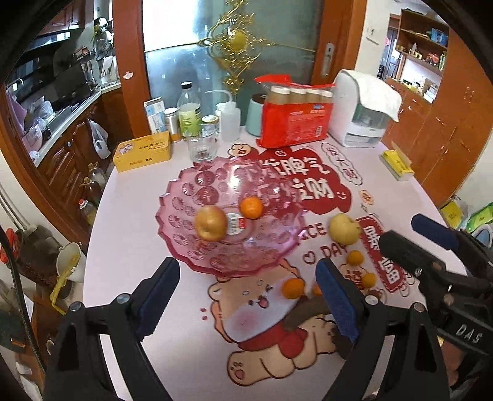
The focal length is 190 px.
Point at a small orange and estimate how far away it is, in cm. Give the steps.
Location: (250, 206)
Opposite edges: (239, 207), (262, 207)
Span in pixels = 262 - 239 = 23 px
Physical span ≈ 4.8 cm
Distance = focal length × physical span / span in pixels = 190 × 4.8 / 23 = 39.7 cm
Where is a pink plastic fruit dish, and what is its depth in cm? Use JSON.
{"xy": [254, 245], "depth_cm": 35.3}
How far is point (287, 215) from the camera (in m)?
0.36
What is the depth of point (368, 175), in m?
0.54
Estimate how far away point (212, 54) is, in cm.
46.2
